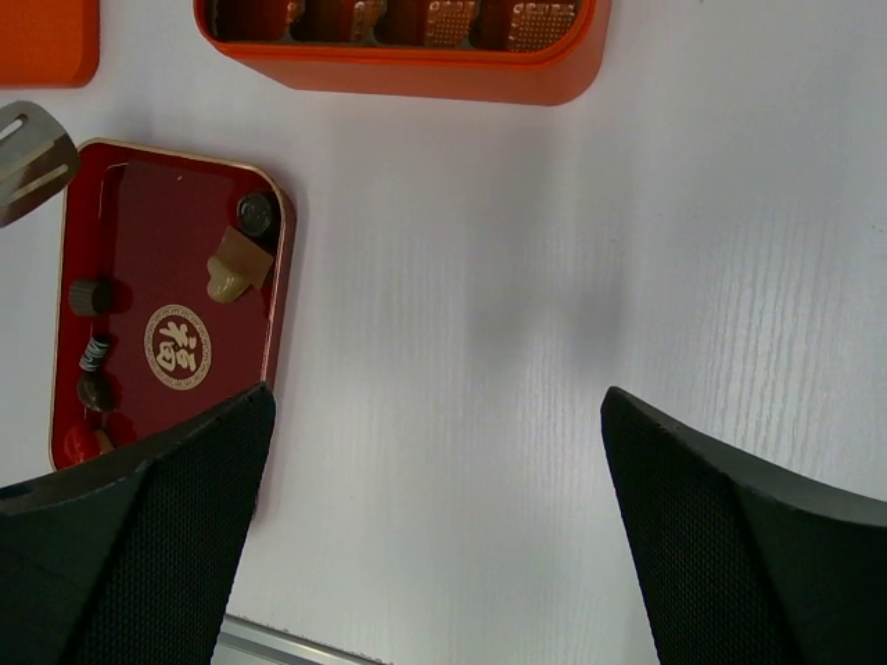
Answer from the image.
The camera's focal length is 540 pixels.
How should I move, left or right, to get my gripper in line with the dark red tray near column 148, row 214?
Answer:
left
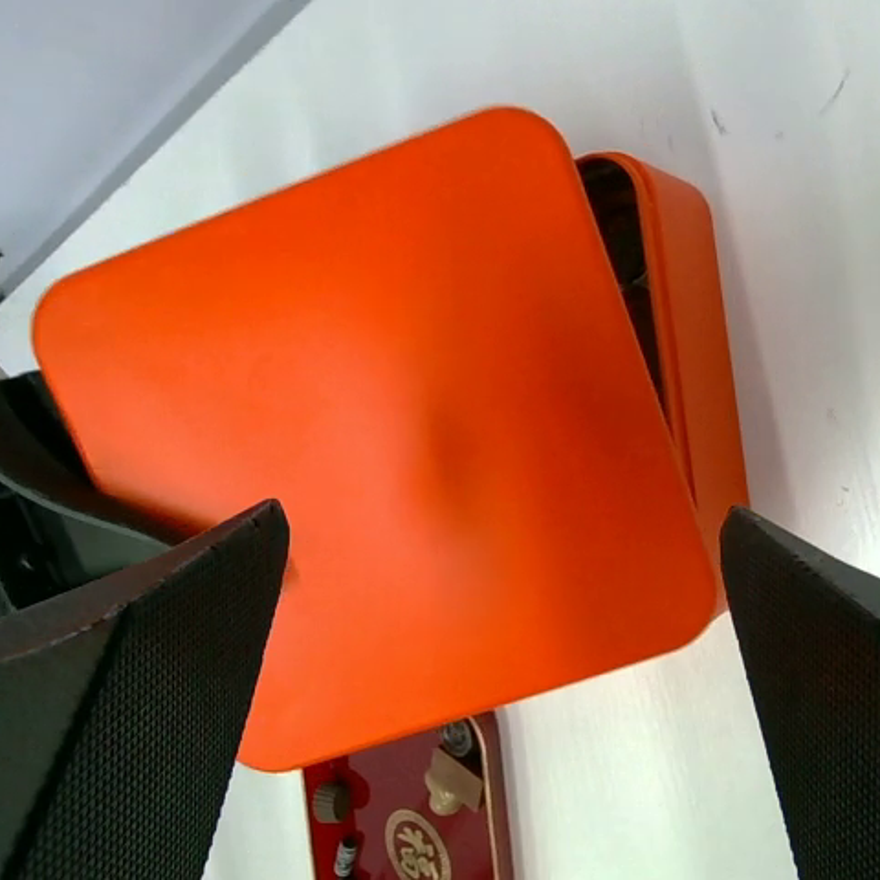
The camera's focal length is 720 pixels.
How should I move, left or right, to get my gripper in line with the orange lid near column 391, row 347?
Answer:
left
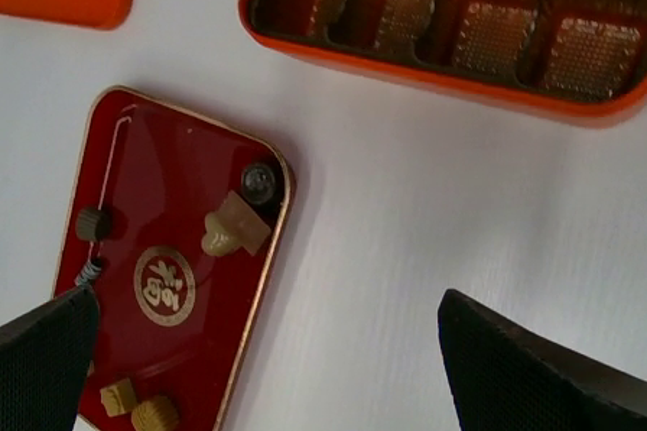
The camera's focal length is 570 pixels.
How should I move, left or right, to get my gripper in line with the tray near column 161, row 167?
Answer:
left
